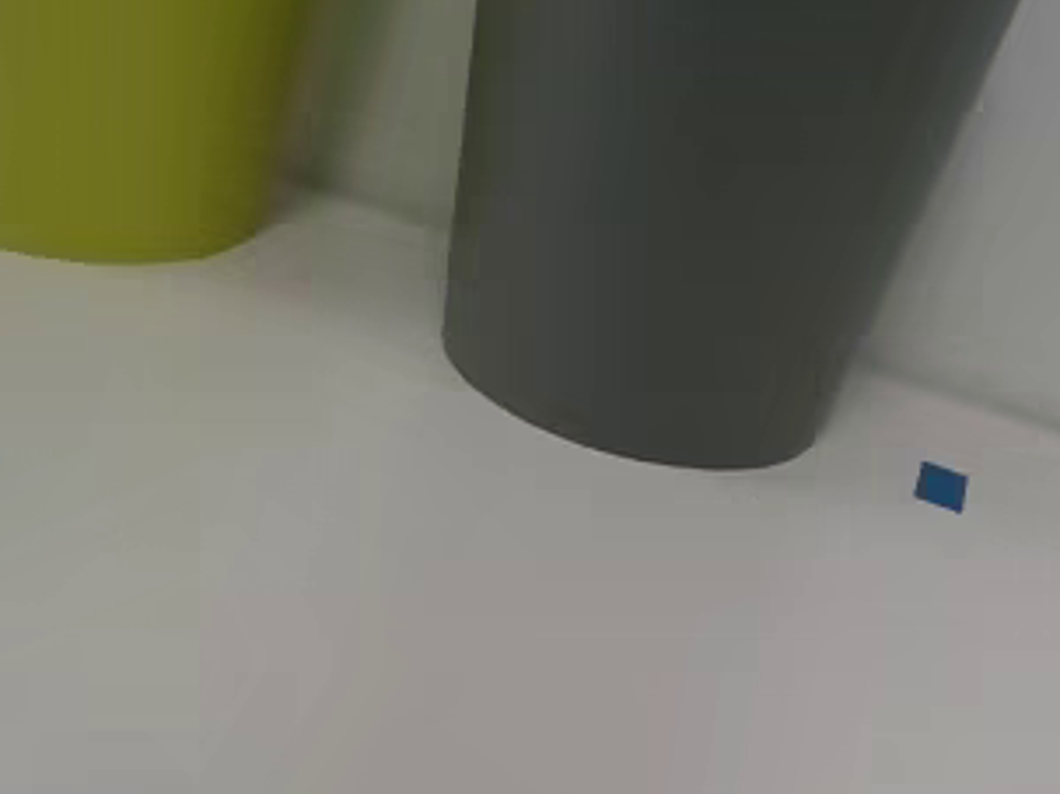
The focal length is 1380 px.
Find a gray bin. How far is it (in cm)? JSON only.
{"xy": [715, 64], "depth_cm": 42.3}
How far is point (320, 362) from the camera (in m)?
0.500
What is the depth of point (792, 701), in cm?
38.3
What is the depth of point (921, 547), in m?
0.489
